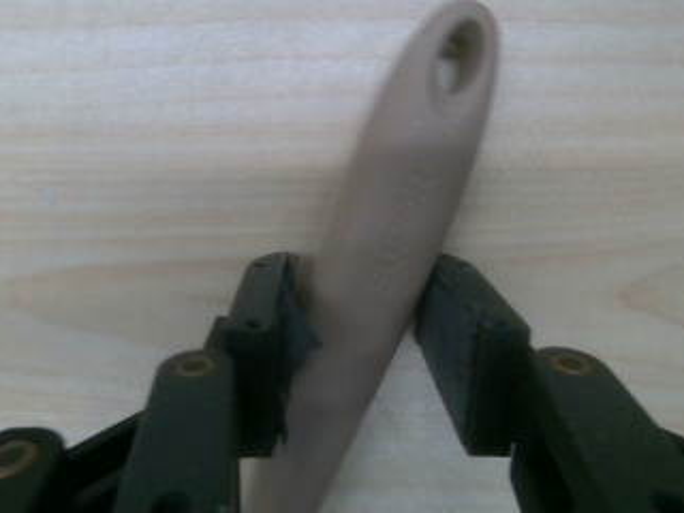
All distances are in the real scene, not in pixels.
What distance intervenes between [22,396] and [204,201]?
0.072 metres

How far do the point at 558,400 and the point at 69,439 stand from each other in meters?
0.120

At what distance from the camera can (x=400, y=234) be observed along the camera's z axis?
0.081 metres

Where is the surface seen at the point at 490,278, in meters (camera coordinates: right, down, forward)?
(0.036, 0.006, 0.116)

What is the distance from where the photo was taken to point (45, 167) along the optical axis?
102 millimetres

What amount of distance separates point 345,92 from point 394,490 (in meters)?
0.105

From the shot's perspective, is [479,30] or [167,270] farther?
[167,270]

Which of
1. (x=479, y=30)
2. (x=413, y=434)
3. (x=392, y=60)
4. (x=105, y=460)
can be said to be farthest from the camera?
(x=413, y=434)

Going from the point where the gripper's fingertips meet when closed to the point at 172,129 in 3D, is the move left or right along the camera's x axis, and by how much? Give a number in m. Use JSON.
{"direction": "left", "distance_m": 0.040}

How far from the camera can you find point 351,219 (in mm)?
82

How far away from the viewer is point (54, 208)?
0.105m

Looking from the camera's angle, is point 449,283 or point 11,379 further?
point 11,379

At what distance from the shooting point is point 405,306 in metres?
0.086

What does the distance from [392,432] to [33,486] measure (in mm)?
94

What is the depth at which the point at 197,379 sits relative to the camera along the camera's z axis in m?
0.062

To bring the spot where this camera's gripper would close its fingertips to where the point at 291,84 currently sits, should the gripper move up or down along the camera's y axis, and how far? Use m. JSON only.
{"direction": "up", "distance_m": 0.044}

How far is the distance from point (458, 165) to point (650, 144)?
5.9cm

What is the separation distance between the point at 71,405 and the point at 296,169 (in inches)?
3.34

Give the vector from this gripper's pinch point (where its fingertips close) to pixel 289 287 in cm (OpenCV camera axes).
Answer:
(-1.2, -0.1, -2.6)

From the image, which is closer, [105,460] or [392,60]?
[105,460]

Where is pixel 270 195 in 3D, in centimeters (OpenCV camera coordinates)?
(-1.7, -1.4, 10.7)

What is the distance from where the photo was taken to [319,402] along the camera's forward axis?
88 mm

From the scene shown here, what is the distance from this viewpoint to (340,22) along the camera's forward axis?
0.099 m

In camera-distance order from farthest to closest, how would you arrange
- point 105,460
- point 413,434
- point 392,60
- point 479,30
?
point 413,434, point 392,60, point 479,30, point 105,460

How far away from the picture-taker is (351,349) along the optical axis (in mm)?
85

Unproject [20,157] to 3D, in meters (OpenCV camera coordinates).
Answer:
(-0.074, -0.023, 0.102)

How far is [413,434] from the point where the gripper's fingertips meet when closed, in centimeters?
4.7
